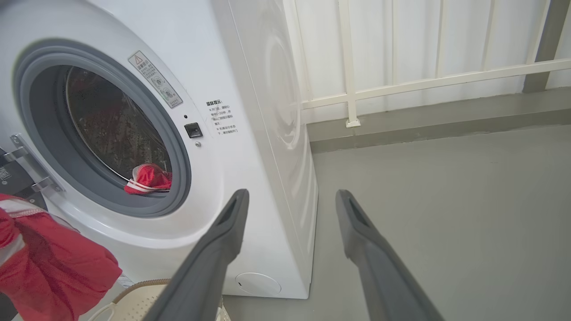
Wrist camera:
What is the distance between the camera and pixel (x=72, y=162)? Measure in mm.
436 mm
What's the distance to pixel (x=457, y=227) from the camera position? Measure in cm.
57.0 cm
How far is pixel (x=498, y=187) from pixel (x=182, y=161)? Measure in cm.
88.0 cm
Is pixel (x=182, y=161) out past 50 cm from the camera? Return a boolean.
false
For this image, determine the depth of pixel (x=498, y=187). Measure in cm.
64.9 cm
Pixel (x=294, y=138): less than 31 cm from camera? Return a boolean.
false
